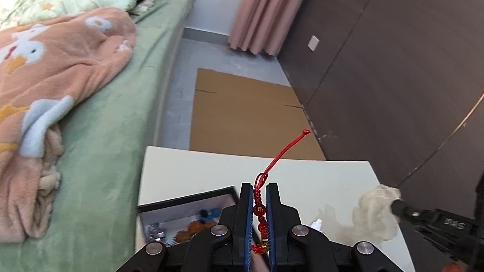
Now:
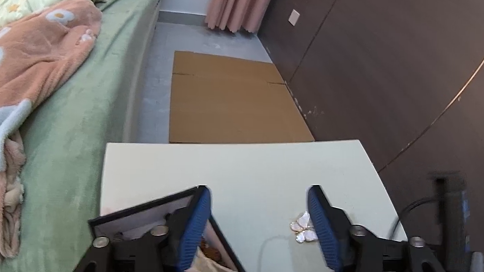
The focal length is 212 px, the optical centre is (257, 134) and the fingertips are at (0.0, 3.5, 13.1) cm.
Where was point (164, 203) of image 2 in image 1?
[200, 199]
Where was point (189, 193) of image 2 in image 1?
[224, 192]
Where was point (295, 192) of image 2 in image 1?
[306, 203]
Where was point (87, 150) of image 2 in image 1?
[127, 150]
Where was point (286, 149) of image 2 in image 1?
[301, 164]
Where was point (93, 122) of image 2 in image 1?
[132, 126]
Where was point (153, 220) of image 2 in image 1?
[190, 214]
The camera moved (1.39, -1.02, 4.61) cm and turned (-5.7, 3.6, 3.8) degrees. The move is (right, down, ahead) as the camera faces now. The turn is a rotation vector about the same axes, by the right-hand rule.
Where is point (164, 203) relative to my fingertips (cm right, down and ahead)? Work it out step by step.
In image 1: (200, 199)
Lens distortion: too large to triangulate
Depth ≈ 16.1 cm
Right of the camera ≈ -8.0 cm
Down from the camera ≈ 5.9 cm
From the fingertips = (right, down, depth) - fingertips = (-8.0, 5.9, 16.1) - (0.0, 3.5, 13.1) = (-8.0, 2.4, 3.0) cm
Would the fingertips close on that exact spot? no
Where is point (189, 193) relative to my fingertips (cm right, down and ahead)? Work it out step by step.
In image 1: (224, 192)
Lens distortion: too large to triangulate
Depth ≈ 17.2 cm
Right of the camera ≈ -6.0 cm
Down from the camera ≈ 5.2 cm
From the fingertips = (right, down, depth) - fingertips = (-6.0, 5.2, 17.2) - (0.0, 3.5, 13.1) = (-6.0, 1.7, 4.1) cm
Would the fingertips close on that exact spot? no
